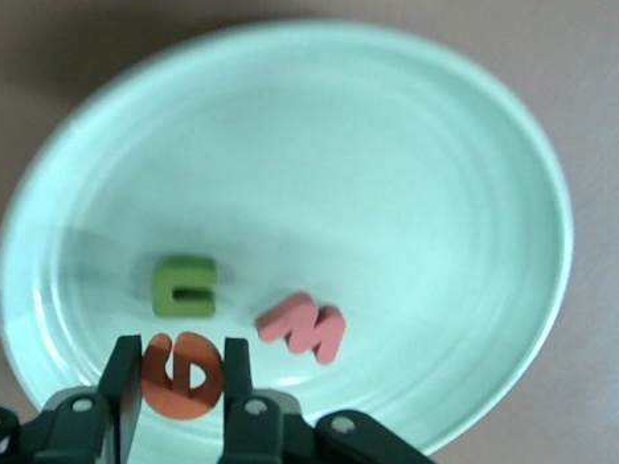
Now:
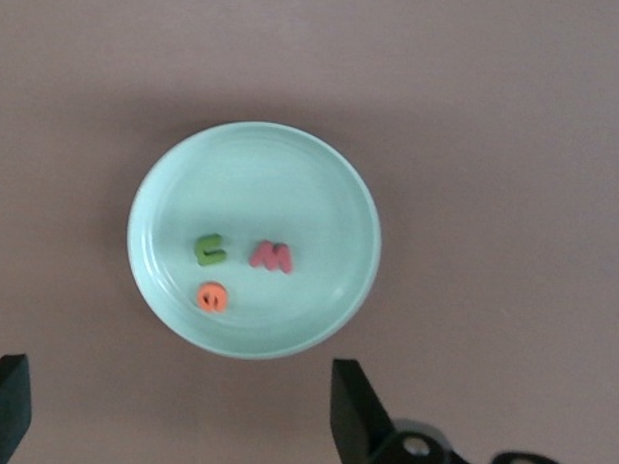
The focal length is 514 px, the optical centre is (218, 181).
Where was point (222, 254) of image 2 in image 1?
[208, 302]
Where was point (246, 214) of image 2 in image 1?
[287, 236]
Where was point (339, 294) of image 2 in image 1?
[399, 417]
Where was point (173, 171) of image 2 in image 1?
[165, 99]
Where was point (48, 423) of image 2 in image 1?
out of view
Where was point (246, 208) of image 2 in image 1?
[292, 223]
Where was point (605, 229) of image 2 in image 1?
out of view
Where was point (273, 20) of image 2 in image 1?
out of view
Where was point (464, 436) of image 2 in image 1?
out of view
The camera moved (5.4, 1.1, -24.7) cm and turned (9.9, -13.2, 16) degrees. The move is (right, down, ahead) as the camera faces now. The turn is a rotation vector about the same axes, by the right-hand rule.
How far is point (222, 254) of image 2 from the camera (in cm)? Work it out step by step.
In image 1: (208, 302)
Lens distortion: small
With the camera's turn undone = (208, 302) rotated by (-9.9, 13.2, -16) degrees = (380, 386)
Shift in x = 380 - 222 = 158 px
Pixels from centre = 380 - 218 = 162 px
Depth = (focal length · move right - pixels from centre · move ahead) / shift = (514 · 5.4 - 162 · (-24.7)) / 158 = (2775.6 - (-4001.4)) / 158 = 6777 / 158 = 42.9 cm
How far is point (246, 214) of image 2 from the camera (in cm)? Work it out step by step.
In image 1: (287, 236)
Lens distortion: small
With the camera's turn undone = (287, 236) rotated by (-9.9, 13.2, -16) degrees = (444, 293)
Shift in x = 444 - 246 = 198 px
Pixels from centre = 444 - 218 = 226 px
Depth = (focal length · move right - pixels from centre · move ahead) / shift = (514 · 5.4 - 226 · (-24.7)) / 198 = (2775.6 - (-5582.2)) / 198 = 8357.8 / 198 = 42.2 cm
